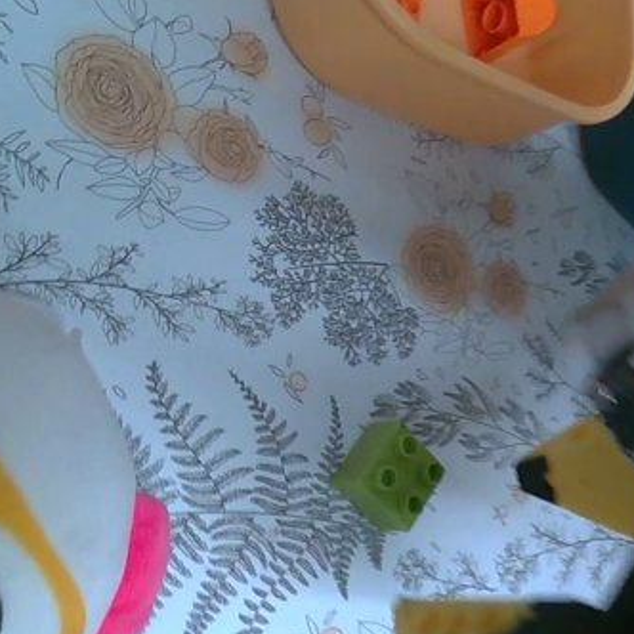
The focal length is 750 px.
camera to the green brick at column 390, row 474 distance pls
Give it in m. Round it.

Around 0.28 m

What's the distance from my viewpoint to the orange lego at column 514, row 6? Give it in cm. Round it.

Around 33 cm

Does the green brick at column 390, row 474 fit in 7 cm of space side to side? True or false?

True

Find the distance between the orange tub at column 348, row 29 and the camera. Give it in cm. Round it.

Around 26 cm

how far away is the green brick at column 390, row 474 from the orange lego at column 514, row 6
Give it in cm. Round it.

Around 22 cm

